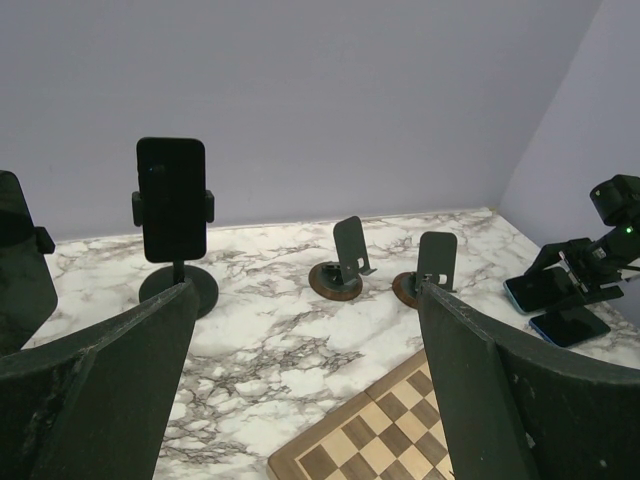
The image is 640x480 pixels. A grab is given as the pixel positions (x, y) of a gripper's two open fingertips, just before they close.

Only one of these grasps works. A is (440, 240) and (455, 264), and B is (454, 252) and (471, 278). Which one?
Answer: A

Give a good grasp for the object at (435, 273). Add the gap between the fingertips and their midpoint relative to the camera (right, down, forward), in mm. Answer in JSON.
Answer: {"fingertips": [[409, 247], [461, 255]], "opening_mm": 90, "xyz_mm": [185, 11, 640]}

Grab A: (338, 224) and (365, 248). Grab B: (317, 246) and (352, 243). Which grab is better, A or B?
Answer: A

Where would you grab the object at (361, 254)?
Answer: [[328, 248], [365, 232]]

